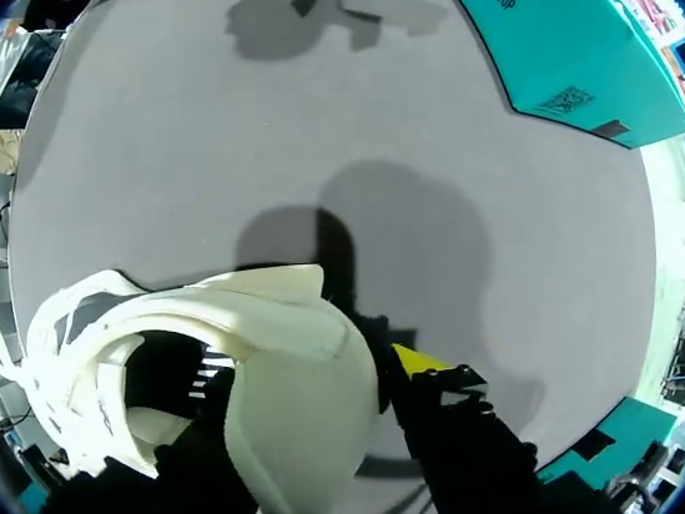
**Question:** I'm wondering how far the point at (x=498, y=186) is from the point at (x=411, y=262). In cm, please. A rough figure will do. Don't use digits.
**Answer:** nine centimetres

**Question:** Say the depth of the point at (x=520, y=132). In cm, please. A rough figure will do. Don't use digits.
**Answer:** sixteen centimetres

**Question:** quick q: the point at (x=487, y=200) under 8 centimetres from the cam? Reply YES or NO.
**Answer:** NO

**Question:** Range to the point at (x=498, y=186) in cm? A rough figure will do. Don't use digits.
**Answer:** sixteen centimetres

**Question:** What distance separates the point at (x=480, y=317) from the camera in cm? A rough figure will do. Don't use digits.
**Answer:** sixteen centimetres

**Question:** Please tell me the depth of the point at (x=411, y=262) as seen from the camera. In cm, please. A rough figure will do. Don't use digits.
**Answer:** sixteen centimetres

